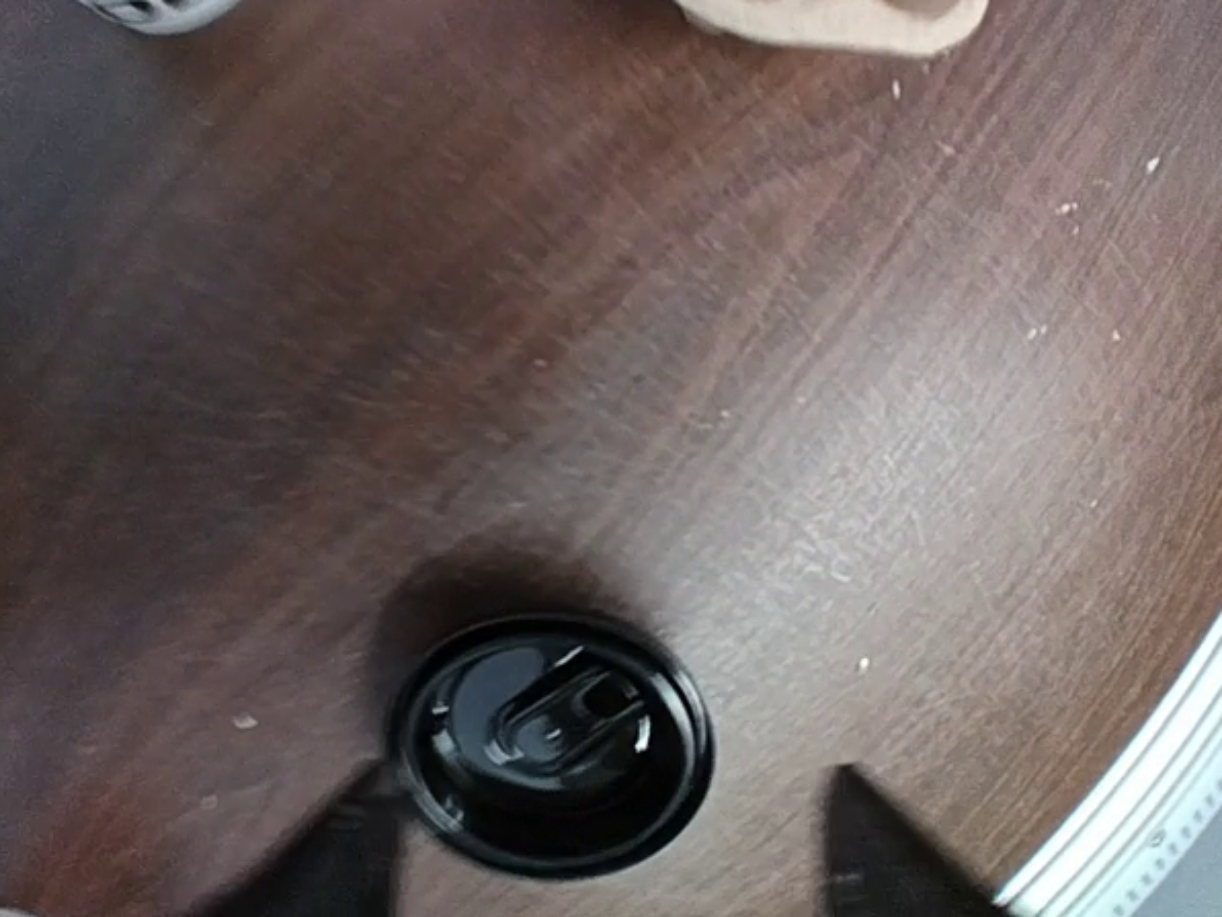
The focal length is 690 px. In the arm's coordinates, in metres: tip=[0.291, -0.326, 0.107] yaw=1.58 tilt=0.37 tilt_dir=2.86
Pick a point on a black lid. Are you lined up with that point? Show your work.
Black lid: at (550, 737)
Where the gripper would land: (581, 640)
Error right in the image ~ -0.008 m
Error up in the image ~ -0.036 m
Image right, in the arm's axes = (cos(yaw), sin(yaw)) = (cos(1.58), sin(1.58)) = (-0.009, 1.000)
Image up, in the arm's axes = (-sin(yaw), cos(yaw)) = (-1.000, -0.009)
Move = error right * image right + error up * image up = -0.008 * (-0.009, 1.000) + (-0.036) * (-1.000, -0.009) = (0.036, -0.008) m
Target = tip + move = (0.291, -0.326) + (0.036, -0.008) = (0.327, -0.334) m
Distance to move = sqrt(0.036**2 + (-0.008)**2) = 0.037 m
Lined up (within 0.02 m)? 0.037 >= 0.02, so no
